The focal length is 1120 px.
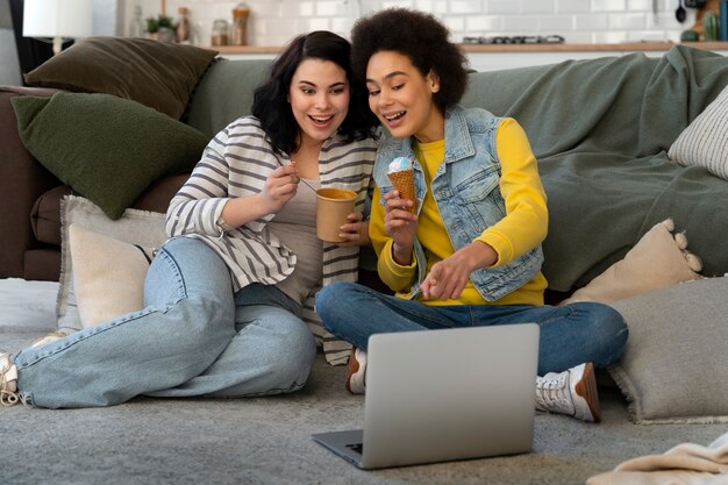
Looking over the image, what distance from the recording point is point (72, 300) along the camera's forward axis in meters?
2.99

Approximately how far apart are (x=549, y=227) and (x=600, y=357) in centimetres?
56

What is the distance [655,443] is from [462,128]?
0.82m

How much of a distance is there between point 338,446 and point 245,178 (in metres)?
0.86

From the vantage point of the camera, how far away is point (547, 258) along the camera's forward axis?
112 inches

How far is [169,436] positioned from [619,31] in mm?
4473

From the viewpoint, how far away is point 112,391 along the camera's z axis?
2318 millimetres

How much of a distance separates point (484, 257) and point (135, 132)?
1439mm

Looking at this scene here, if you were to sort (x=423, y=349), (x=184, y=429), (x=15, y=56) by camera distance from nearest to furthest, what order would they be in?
(x=423, y=349)
(x=184, y=429)
(x=15, y=56)

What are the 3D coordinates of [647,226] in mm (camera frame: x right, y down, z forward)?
(709, -41, 2807)

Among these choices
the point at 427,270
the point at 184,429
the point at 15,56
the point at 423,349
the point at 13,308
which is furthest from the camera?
the point at 15,56

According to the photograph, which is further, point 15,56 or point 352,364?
point 15,56

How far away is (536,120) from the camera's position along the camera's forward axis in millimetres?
3486

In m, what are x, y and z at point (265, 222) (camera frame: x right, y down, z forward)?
(-0.23, -0.05, 2.67)

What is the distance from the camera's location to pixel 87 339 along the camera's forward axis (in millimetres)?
2316

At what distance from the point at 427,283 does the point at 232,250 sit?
0.74 meters

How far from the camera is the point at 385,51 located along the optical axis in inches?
96.9

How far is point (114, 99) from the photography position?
3.33 metres

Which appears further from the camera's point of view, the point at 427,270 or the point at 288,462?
the point at 427,270

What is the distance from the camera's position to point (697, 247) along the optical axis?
9.04 ft

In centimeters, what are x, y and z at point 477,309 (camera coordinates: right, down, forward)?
(25, 15, 244)

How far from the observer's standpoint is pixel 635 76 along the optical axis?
11.3 ft

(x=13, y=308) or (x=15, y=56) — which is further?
(x=15, y=56)
